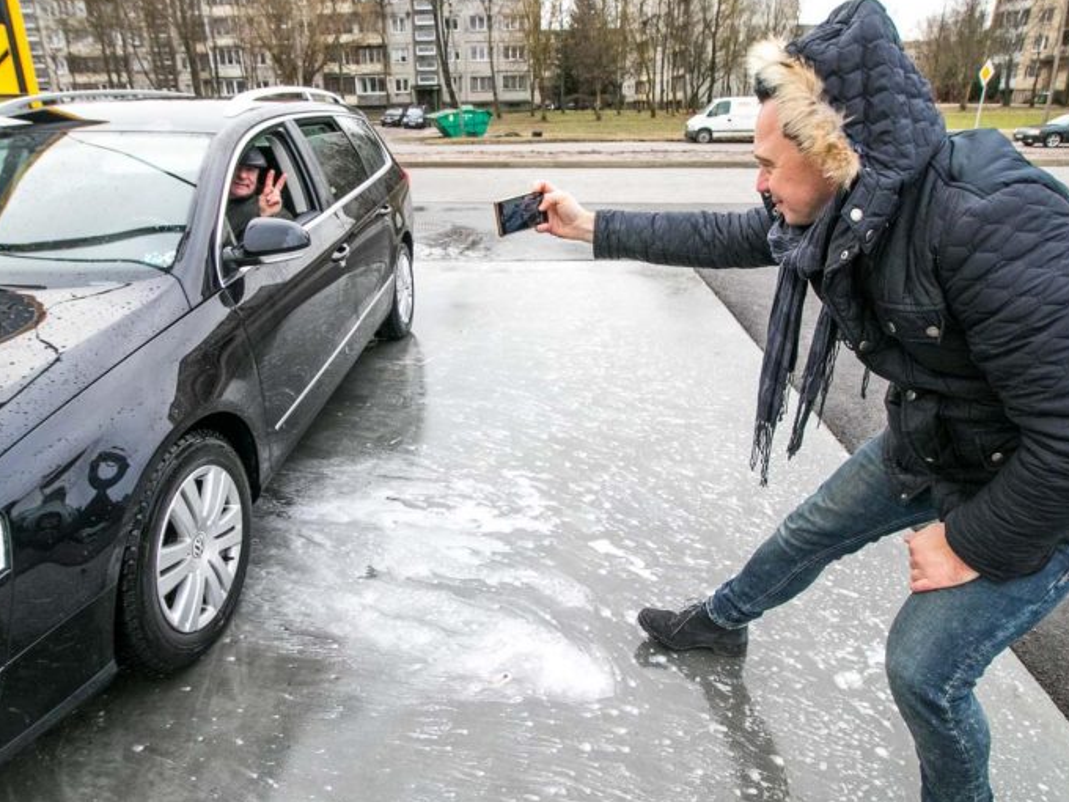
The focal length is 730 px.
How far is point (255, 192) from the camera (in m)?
3.016
